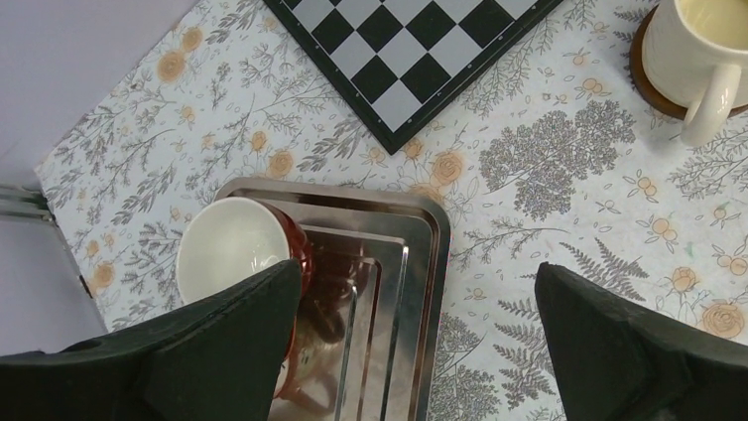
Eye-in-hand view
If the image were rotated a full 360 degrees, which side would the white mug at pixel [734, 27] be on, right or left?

right

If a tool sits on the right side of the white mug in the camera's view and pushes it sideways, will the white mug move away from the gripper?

no

